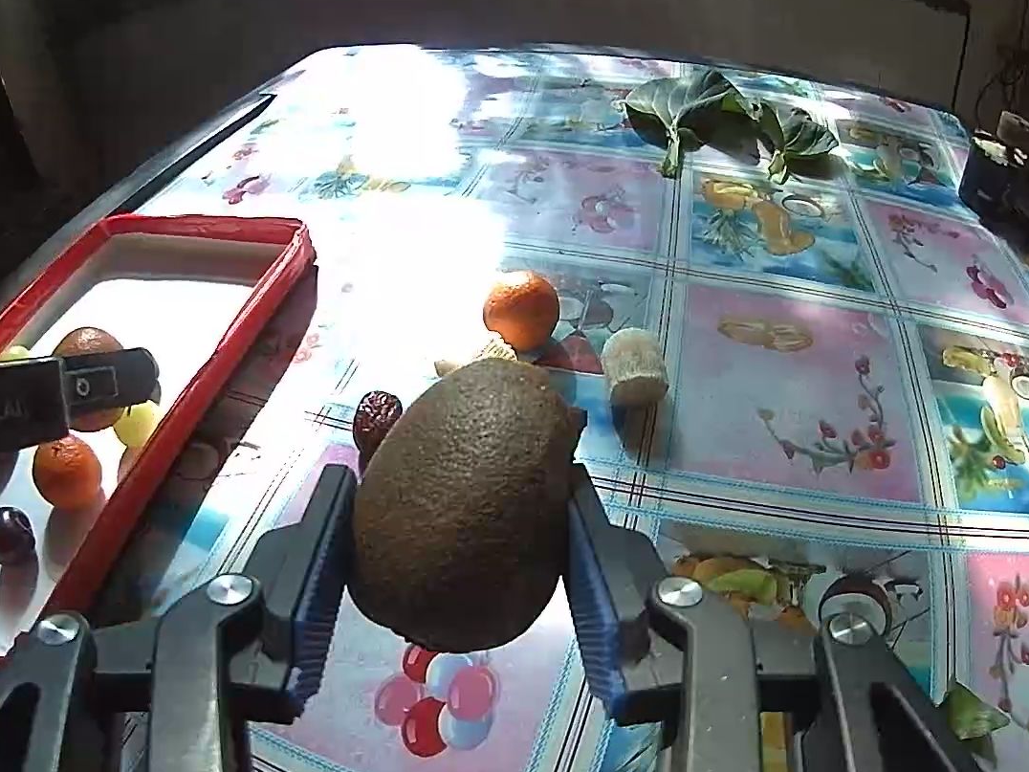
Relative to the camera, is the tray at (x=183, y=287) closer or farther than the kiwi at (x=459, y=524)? Farther.
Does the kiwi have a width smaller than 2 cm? No.
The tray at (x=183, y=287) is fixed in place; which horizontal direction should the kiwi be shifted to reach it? Left.
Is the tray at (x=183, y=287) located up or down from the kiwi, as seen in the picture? Up.
